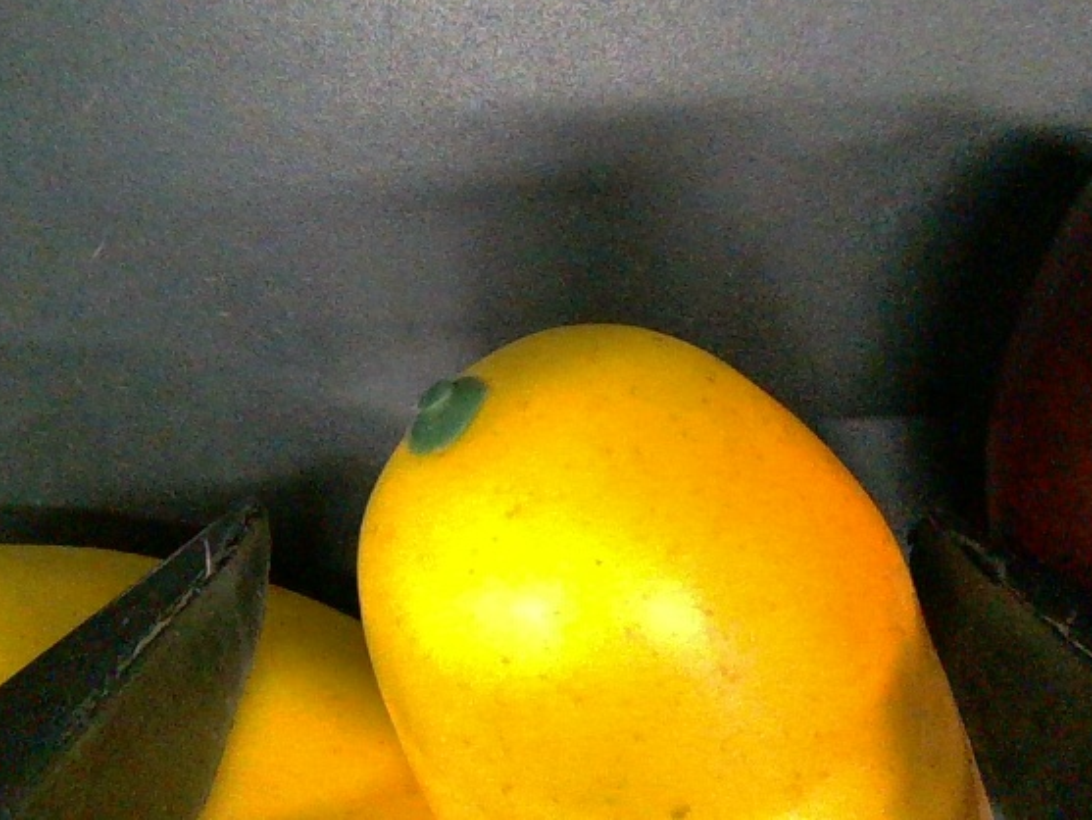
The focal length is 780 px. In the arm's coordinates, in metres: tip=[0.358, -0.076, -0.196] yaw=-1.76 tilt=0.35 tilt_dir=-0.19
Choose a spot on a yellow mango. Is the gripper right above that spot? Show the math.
Yellow mango: pixel (644, 607)
Going straight down, the gripper lands at: (587, 534)
Gap right in the image ≈ 0.003 m
Gap up in the image ≈ 0.007 m (measured parallel to the ground, though from here the point appears below the landing spot)
Image right, in the arm's axes = (cos(yaw), sin(yaw)) = (cos(-1.76), sin(-1.76)) = (-0.188, -0.982)
Image up, in the arm's axes = (-sin(yaw), cos(yaw)) = (0.982, -0.188)
Move = gap right × image right + gap up × image up = 0.003 × (-0.188, -0.982) + 0.007 × (0.982, -0.188) = (0.006, -0.004) m
Target = tip + move = (0.358, -0.076) + (0.006, -0.004) = (0.364, -0.080) m
Length of the move = √(0.006² + (-0.004)²) = 0.007 m
Lined up (within 0.02 m)? 0.007 < 0.02, so yes
